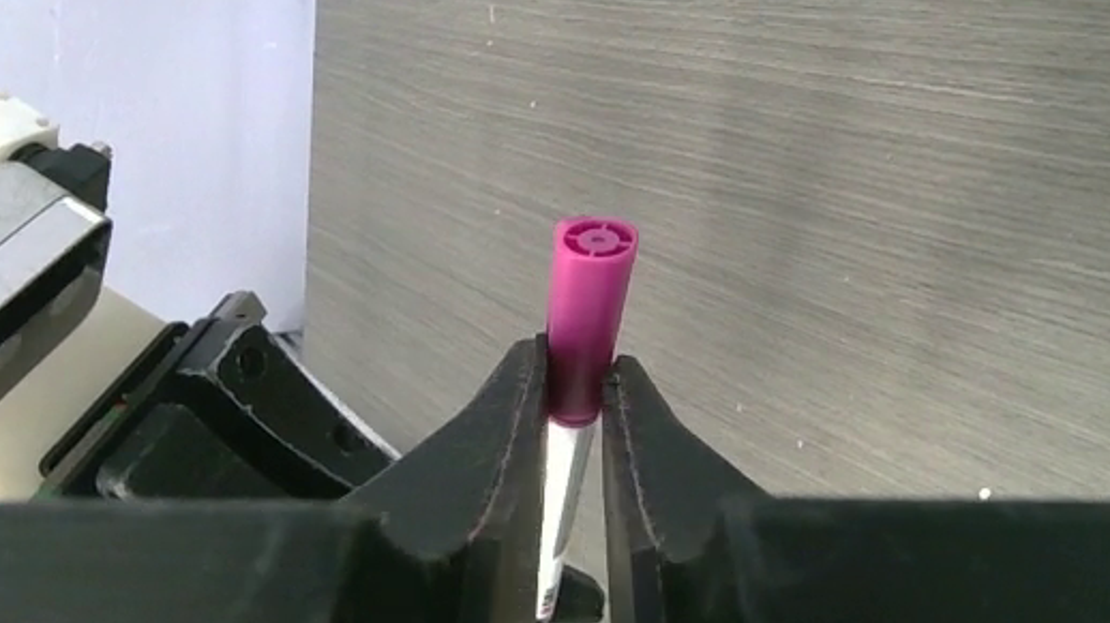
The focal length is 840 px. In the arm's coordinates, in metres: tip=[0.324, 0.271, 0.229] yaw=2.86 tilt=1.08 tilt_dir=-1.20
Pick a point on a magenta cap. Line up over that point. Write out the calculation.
Magenta cap: pixel (594, 247)
Going straight down, the gripper lands at: (1041, 279)
Error right in the image: about 0.018 m, after correcting for the viewing angle (in raw pixels, the point is left of the landing spot)
Error up in the image: about 0.022 m
Image right, in the arm's axes = (cos(yaw), sin(yaw)) = (cos(2.86), sin(2.86)) = (-0.961, 0.278)
Image up, in the arm's axes = (-sin(yaw), cos(yaw)) = (-0.278, -0.961)
Move = error right * image right + error up * image up = 0.018 * (-0.961, 0.278) + 0.022 * (-0.278, -0.961) = (-0.023, -0.016) m
Goal = tip + move = (0.324, 0.271) + (-0.023, -0.016) = (0.301, 0.255) m
Distance to move = sqrt((-0.023)^2 + (-0.016)^2) = 0.028 m
Lined up before moving (within 0.02 m)? 0.028 >= 0.02, so no
